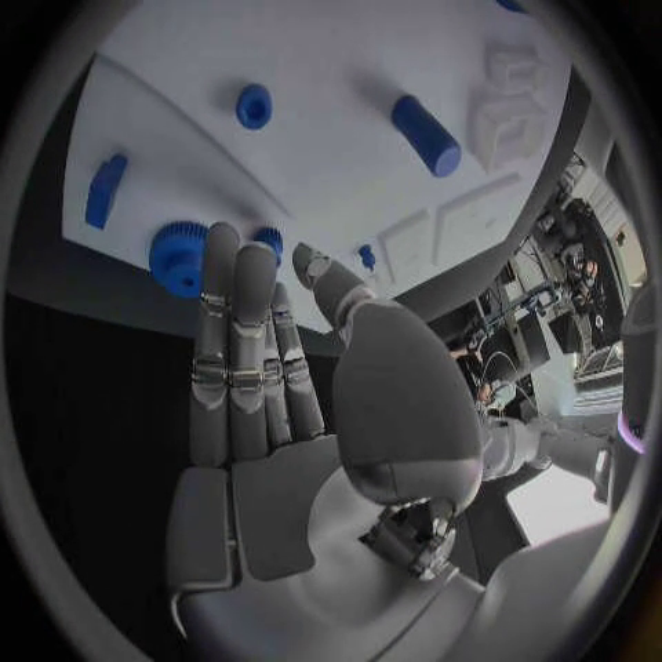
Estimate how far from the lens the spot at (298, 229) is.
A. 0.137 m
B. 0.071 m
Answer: A.
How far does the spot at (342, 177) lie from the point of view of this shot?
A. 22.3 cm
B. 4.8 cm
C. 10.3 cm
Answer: C.
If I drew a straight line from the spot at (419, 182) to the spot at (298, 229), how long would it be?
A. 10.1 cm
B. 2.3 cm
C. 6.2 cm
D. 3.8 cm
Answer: A.
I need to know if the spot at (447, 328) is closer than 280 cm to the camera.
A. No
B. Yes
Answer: B.
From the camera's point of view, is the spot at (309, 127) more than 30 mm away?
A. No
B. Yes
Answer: B.
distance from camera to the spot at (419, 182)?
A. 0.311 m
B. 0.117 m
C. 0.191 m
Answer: B.
